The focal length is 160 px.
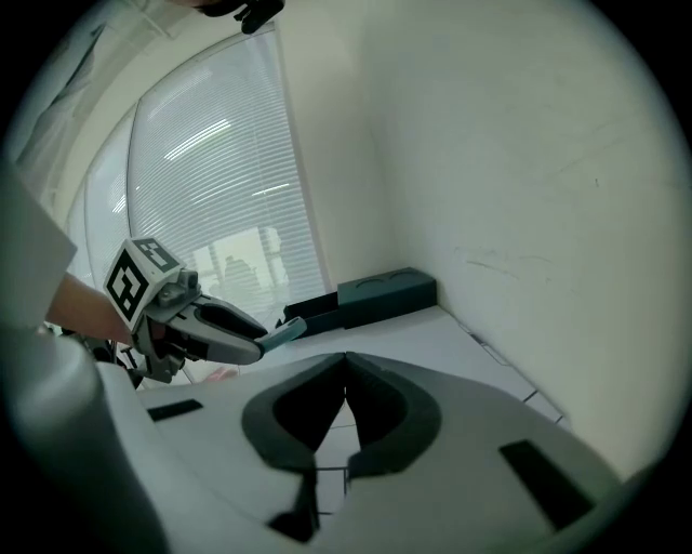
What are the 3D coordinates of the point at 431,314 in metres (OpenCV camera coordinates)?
(0.190, 0.089, 0.336)

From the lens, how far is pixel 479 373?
0.17 metres

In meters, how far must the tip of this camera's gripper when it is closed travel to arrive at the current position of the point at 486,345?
0.26

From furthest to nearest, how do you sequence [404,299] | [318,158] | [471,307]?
[318,158]
[404,299]
[471,307]

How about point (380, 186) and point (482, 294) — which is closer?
point (482, 294)

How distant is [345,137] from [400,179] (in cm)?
26.7

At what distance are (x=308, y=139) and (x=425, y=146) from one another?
416 mm

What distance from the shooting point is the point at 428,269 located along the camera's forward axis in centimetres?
38.8

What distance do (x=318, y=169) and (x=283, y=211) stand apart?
19.0 cm

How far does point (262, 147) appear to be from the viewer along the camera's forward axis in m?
0.48

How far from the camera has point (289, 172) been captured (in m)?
0.51

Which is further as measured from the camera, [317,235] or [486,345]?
[317,235]

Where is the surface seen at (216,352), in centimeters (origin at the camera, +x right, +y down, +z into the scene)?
(-12.9, 7.7, 12.7)

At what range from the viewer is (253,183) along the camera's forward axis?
0.51 m

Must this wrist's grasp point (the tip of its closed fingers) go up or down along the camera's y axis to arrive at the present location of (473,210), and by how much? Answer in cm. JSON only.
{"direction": "up", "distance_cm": 15.2}

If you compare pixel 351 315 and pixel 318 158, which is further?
pixel 318 158

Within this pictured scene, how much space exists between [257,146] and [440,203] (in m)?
0.65

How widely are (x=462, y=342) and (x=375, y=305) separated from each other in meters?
0.19

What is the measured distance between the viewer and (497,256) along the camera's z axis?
7.08 inches

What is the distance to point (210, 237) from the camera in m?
0.54

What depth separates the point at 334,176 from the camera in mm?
503

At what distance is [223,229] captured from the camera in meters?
0.54

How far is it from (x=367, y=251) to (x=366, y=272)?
73mm

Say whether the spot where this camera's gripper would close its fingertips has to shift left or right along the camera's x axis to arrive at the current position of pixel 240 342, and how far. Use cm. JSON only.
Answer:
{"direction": "left", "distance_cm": 10.4}

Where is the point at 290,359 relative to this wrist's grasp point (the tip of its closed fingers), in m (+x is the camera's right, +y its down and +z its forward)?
(-0.110, 0.122, 0.198)

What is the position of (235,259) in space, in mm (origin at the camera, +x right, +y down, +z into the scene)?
(-441, -61, 570)

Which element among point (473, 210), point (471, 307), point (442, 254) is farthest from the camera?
point (442, 254)
